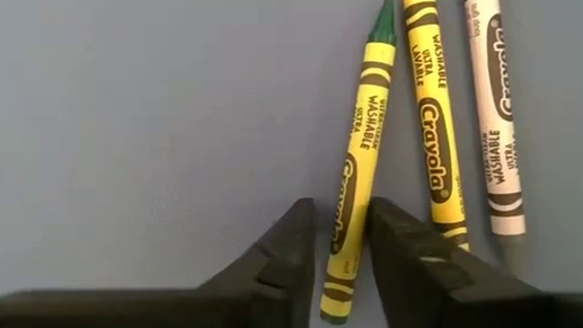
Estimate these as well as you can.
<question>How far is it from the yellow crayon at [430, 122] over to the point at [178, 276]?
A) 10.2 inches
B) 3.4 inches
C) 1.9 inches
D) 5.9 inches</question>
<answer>B)</answer>
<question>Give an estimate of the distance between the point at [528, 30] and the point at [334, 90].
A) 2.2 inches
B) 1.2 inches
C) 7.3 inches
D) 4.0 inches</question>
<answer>A)</answer>
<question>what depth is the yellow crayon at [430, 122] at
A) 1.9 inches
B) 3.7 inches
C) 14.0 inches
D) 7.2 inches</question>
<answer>B)</answer>
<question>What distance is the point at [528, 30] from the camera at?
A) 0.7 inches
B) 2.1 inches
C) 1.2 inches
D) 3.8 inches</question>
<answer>D)</answer>
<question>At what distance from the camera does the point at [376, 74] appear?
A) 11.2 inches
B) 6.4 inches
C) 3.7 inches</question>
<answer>C)</answer>
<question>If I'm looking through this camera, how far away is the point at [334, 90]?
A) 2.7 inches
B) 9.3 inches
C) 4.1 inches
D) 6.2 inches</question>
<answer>C)</answer>
